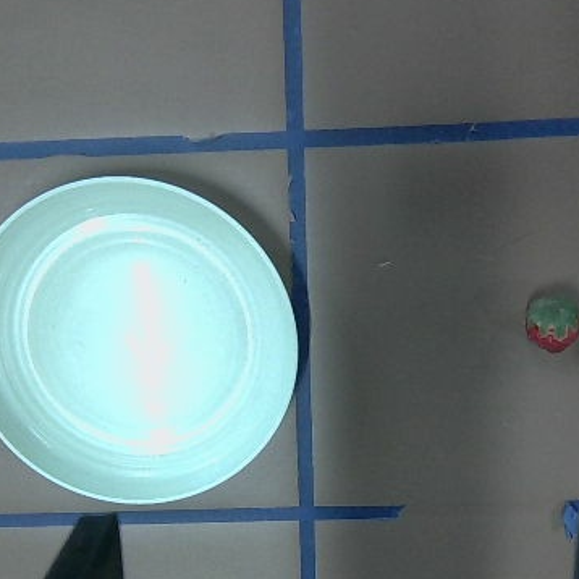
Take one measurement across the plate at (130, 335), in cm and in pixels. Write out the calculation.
Physical size ≈ 19.8 cm
Edge pixels: (128, 177), (128, 502)
Size in the image = 502 - 177 = 325 px
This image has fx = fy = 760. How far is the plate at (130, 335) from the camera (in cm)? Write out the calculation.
Distance from the camera = focal length × physical size / size in the image = 760 × 19.8 / 325 = 46.3 cm
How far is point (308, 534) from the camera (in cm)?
50.2
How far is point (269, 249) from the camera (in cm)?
44.9
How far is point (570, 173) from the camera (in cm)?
43.1
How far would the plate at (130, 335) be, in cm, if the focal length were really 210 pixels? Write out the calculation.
Distance from the camera = focal length × physical size / size in the image = 210 × 19.8 / 325 = 12.8 cm
